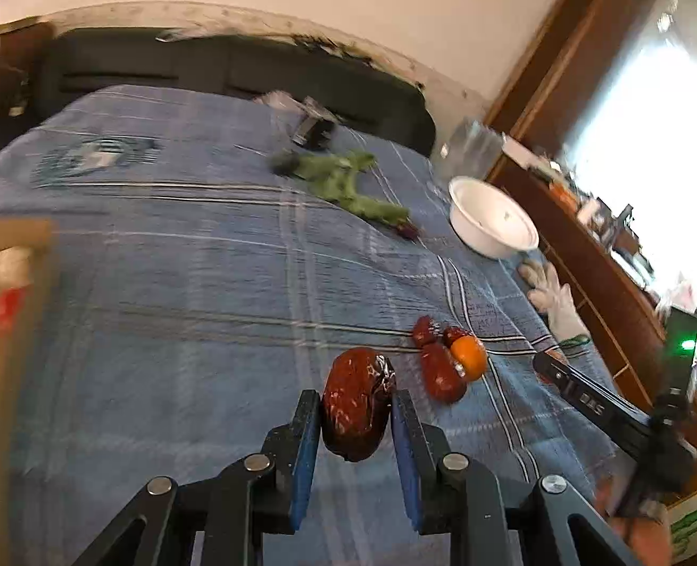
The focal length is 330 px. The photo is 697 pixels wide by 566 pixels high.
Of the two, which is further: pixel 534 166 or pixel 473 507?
pixel 534 166

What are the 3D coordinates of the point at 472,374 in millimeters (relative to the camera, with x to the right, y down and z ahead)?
(92, 67, 225)

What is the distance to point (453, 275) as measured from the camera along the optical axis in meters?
0.318

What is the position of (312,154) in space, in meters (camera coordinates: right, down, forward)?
(-0.053, -0.186, 0.446)

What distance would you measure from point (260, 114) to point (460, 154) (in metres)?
0.355

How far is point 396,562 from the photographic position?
12.3cm

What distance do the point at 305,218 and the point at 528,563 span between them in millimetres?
302

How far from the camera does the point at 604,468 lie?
21.4 cm

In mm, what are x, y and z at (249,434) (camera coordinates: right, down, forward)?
(-53, 78, 153)

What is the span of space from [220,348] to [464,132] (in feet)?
1.641

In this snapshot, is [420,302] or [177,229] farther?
[420,302]

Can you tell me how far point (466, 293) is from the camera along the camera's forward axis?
312 millimetres

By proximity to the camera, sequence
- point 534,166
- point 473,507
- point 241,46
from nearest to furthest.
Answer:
point 473,507 → point 534,166 → point 241,46

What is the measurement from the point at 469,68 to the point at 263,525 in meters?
1.770

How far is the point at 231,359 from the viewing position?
18.2cm

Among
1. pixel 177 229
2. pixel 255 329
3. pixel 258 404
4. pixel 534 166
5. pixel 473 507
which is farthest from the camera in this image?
pixel 534 166

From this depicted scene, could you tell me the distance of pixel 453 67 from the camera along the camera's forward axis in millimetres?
1280

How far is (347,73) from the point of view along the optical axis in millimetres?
1118

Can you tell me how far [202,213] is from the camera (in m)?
0.263

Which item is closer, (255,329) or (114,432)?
(114,432)

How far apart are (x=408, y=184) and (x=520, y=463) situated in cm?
42.7

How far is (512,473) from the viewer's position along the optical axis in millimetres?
190

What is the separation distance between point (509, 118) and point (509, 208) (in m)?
0.960
